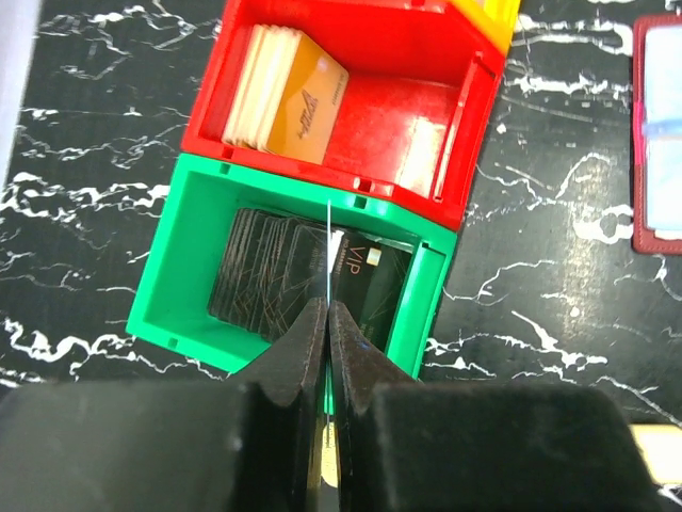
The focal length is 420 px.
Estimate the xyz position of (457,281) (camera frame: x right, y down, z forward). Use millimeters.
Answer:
(88, 15, 295)

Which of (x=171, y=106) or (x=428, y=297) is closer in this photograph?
(x=428, y=297)

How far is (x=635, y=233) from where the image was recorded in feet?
0.88

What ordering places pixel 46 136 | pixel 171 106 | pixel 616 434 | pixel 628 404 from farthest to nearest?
pixel 46 136
pixel 171 106
pixel 628 404
pixel 616 434

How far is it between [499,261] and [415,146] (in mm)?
103

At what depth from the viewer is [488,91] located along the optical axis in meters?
0.27

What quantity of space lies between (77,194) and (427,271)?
321 mm

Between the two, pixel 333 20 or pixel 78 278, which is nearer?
pixel 333 20

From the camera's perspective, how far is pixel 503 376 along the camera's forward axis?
281 millimetres

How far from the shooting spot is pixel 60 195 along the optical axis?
1.249 ft

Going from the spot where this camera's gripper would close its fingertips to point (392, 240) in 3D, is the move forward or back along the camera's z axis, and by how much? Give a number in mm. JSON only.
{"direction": "forward", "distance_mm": 145}

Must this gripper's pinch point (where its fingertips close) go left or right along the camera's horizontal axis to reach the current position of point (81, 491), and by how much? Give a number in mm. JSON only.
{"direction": "left", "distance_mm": 16}

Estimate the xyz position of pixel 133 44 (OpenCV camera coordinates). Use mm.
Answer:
(-183, -198, 379)

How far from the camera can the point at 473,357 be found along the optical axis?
287 millimetres

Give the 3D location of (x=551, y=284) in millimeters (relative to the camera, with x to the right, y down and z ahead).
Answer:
(147, 17, 280)

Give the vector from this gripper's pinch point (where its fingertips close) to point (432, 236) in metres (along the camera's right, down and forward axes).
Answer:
(0.062, -0.032, 0.106)

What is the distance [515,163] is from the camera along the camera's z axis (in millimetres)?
293

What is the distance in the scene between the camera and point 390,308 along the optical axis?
29.2 centimetres

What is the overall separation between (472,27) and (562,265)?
6.42 inches

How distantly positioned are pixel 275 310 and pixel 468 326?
135 mm

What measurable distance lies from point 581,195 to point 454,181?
0.309ft

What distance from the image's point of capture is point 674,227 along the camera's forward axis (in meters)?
0.26

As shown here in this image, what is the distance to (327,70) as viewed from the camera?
0.31 m

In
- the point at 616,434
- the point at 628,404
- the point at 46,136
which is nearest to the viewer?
the point at 616,434

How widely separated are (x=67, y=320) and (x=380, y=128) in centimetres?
31.6

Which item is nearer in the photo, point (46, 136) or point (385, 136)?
point (385, 136)

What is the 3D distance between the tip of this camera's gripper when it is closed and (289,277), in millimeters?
151
